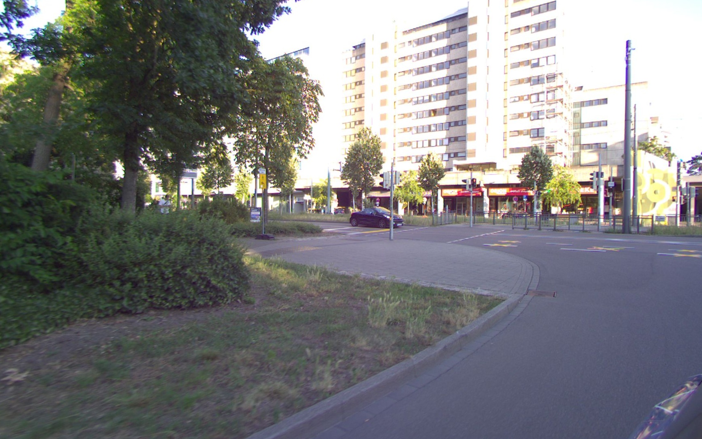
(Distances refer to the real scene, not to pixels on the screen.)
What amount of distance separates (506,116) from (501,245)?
198 ft

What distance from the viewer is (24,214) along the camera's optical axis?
5102 millimetres

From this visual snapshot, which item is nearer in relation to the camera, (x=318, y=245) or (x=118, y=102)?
(x=118, y=102)

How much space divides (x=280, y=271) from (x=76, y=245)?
3.48m

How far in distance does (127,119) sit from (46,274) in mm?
4176

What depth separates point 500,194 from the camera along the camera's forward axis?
206 feet

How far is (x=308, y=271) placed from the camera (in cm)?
824

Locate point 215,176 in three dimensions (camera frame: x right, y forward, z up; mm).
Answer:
(-15234, 44972, 4696)

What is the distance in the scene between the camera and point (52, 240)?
5510mm

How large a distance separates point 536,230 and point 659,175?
34.1 meters

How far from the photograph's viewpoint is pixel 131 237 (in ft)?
18.6

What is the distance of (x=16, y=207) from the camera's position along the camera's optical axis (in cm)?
547

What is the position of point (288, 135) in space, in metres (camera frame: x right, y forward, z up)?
(-3.02, 19.08, 3.85)

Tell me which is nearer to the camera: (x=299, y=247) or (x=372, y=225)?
(x=299, y=247)

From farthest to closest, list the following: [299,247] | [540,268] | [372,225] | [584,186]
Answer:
[584,186], [372,225], [299,247], [540,268]

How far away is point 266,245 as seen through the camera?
14.1m

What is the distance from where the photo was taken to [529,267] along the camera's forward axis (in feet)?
33.0

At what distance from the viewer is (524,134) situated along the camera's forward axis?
6603 centimetres

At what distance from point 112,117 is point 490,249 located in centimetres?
1159

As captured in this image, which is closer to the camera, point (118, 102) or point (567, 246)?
point (118, 102)

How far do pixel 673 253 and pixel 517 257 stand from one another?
5161 millimetres

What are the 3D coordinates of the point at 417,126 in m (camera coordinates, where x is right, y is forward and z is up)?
(12.94, 77.54, 17.23)

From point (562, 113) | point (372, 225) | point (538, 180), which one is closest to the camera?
point (372, 225)
